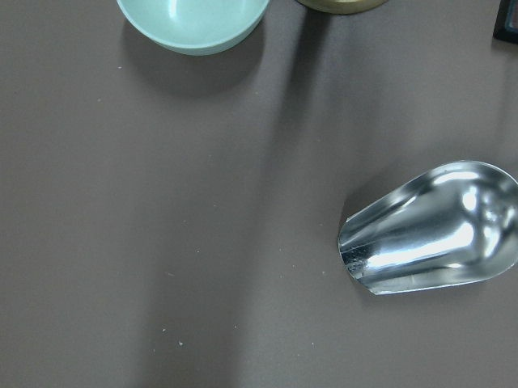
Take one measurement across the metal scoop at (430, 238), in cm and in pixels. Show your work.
True span ≈ 9.8 cm
Edge pixels: (421, 174), (438, 288)
Span in pixels = sqrt((438 - 421)^2 + (288 - 174)^2) = 115 px
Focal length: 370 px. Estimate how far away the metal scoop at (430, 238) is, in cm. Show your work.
Depth = focal length * true span / span in pixels = 370 * 9.8 / 115 = 31.5 cm
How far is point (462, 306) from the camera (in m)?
0.331
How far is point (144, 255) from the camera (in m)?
0.342
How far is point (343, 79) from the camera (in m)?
0.349
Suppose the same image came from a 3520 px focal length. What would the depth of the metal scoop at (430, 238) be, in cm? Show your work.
Depth = focal length * true span / span in pixels = 3520 * 9.8 / 115 = 300.0 cm
